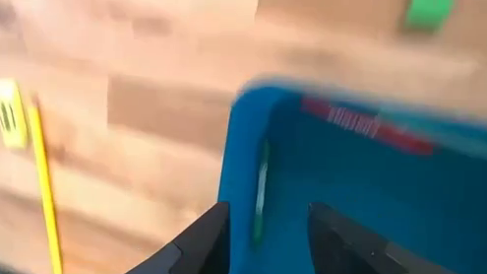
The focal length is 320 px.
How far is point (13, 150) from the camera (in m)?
0.279
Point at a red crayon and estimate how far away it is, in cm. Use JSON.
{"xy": [365, 124], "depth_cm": 20.6}
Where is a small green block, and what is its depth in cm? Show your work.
Location: (433, 4)
Endpoints: (408, 1), (450, 10)
Size in the image = sqrt((450 - 408)^2 + (10 - 1)^2) = 43 px
Physical size: about 2.3 cm
Distance from the camera = focal length * physical size / size in the image = 320 * 2.3 / 43 = 17.1 cm
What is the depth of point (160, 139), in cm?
24.4
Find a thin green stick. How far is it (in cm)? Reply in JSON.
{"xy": [260, 203], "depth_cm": 23.9}
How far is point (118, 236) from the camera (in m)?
0.280
